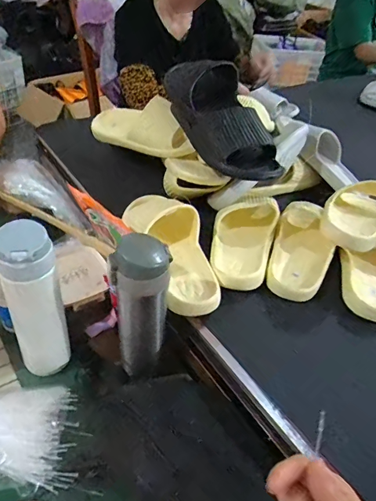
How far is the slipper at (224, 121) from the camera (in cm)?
64.8
